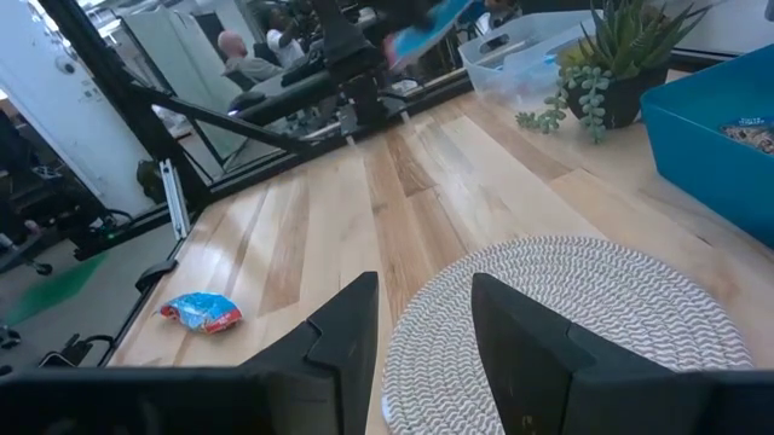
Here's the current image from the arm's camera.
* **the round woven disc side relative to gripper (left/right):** right
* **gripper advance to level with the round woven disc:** 5.0 in
